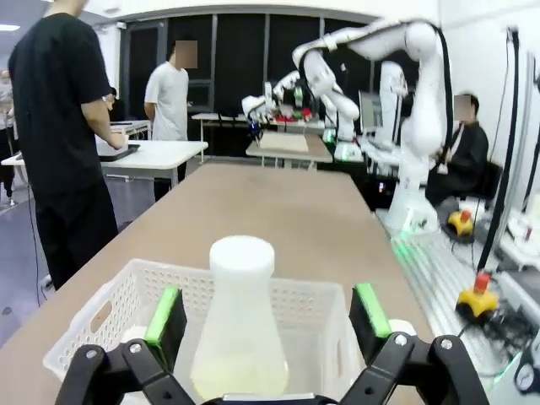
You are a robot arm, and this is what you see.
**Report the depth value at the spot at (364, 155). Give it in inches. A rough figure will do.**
about 85 inches

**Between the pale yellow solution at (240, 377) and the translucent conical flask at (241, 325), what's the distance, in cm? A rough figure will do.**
about 5 centimetres

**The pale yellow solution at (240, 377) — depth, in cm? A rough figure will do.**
about 24 centimetres

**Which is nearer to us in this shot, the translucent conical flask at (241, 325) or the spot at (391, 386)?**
the spot at (391, 386)

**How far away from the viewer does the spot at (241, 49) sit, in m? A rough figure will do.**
about 4.31 metres

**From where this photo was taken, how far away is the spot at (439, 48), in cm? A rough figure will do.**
about 77 centimetres

